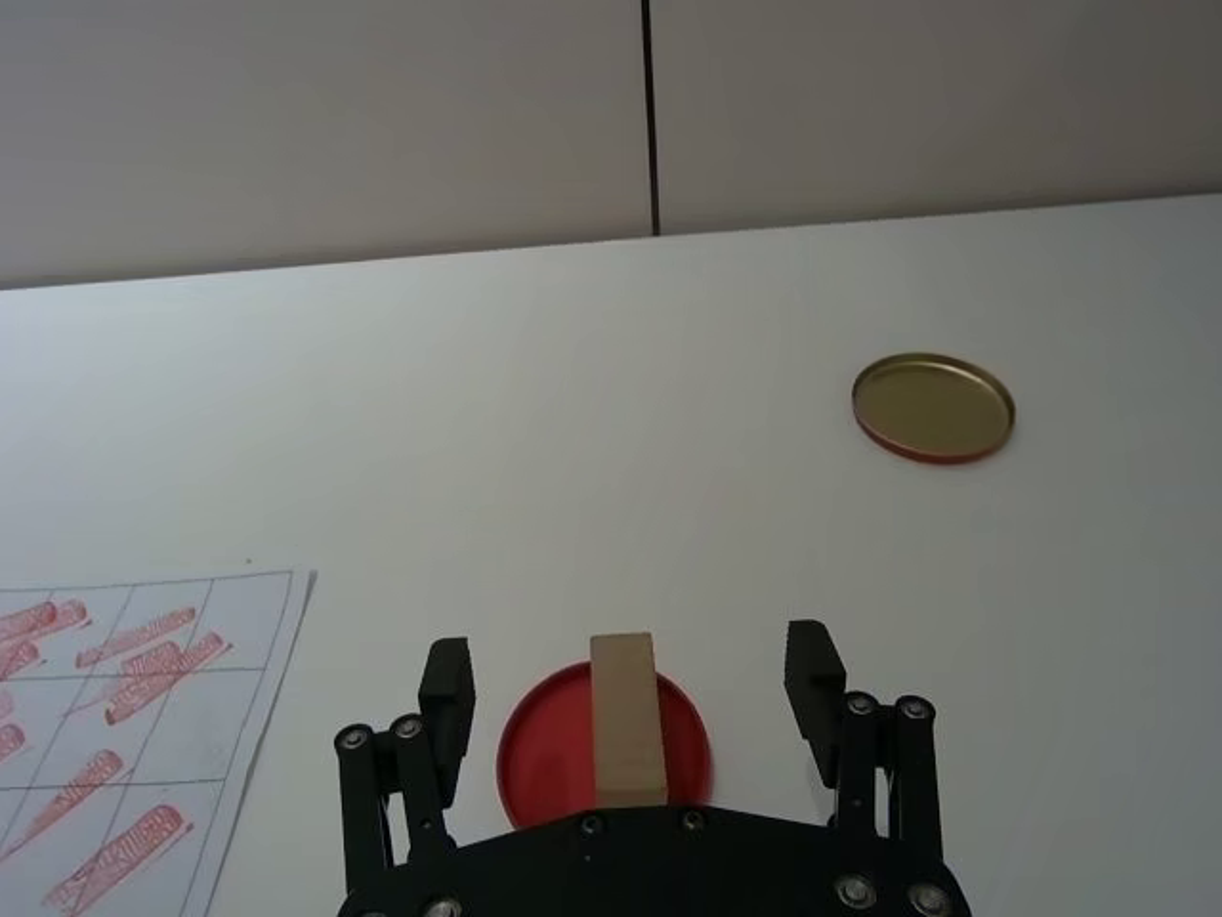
Give me the width of the gold-coloured round lid at <932, 404>, please.
A. 17cm
B. 10cm
C. 6cm
C.

What is the depth value of the white table at <476, 419>?
A. 34cm
B. 53cm
A.

